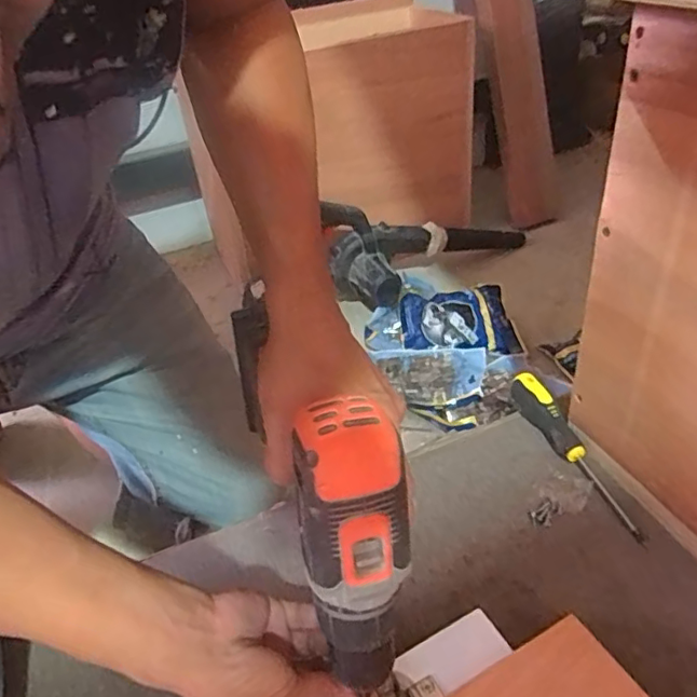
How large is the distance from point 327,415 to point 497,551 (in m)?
0.298

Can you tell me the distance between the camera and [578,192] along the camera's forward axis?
1450mm

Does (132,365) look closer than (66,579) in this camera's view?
No

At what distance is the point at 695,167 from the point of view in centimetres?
38.9

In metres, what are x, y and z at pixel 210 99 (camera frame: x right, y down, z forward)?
(-0.089, -0.161, 0.392)

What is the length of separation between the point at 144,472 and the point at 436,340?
44.7 cm

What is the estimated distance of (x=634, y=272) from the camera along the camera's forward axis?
46.2 cm

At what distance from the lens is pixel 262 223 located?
0.368 metres

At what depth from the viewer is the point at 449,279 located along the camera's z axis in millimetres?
1078

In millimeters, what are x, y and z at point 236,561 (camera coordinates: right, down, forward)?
(-97, 186, 529)

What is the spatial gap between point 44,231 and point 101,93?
102 millimetres

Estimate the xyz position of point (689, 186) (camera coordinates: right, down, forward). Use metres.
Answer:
(0.223, -0.106, 0.397)

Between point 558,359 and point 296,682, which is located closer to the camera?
point 296,682

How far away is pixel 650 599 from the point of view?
0.472m

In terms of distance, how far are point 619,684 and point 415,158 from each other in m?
0.863

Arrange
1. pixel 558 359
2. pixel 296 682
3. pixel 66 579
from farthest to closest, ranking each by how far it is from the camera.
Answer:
1. pixel 558 359
2. pixel 296 682
3. pixel 66 579

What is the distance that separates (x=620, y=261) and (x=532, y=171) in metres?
0.741

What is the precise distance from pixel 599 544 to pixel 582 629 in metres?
0.112

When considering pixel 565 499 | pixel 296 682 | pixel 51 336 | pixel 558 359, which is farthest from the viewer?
pixel 558 359

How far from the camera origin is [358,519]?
285 millimetres

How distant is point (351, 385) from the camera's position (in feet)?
1.105

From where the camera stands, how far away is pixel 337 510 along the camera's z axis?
284 mm

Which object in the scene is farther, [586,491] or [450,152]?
[450,152]
